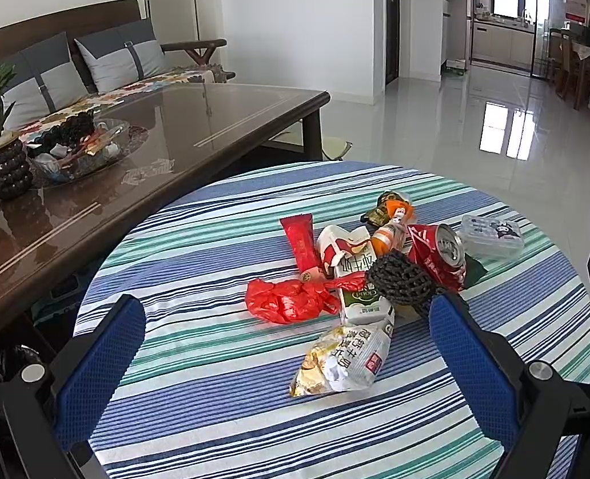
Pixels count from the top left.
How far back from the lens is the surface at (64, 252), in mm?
429
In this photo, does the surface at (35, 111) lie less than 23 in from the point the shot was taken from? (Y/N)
N
